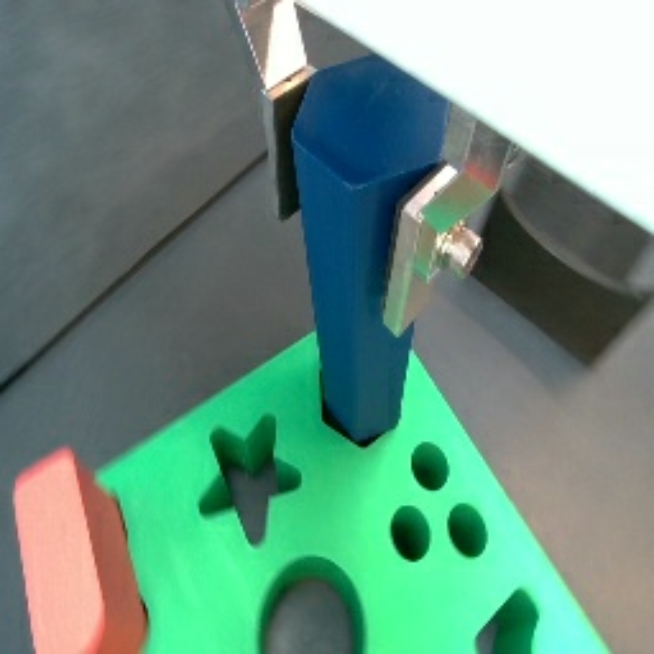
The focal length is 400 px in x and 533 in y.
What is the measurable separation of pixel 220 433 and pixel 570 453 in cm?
25.1

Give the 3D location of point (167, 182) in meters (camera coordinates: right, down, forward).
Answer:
(-0.133, -0.097, 0.348)

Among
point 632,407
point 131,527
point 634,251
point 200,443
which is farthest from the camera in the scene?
point 634,251

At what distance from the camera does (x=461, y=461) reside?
232mm

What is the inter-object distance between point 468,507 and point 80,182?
1.065ft

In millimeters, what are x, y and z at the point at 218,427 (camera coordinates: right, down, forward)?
(-59, 43, 235)

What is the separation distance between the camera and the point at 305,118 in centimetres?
13.0

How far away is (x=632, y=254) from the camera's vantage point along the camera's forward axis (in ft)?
1.139

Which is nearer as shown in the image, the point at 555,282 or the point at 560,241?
the point at 555,282

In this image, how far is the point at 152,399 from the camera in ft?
0.957

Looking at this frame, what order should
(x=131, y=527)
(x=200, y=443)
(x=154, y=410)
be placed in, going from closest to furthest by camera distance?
(x=131, y=527) → (x=200, y=443) → (x=154, y=410)

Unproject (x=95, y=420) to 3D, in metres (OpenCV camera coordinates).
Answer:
(-0.159, 0.048, 0.283)

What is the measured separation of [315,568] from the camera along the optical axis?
22.3 cm

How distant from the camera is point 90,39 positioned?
1.005 ft

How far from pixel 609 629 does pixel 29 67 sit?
18.82 inches

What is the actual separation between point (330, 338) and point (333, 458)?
2.79 inches

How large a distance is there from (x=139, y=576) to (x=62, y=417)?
0.133 m

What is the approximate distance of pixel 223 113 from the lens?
0.375 meters

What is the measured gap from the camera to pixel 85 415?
0.284m

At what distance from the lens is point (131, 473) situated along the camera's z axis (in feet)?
0.720

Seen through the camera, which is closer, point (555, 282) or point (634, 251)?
point (555, 282)

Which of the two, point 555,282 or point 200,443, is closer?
point 200,443
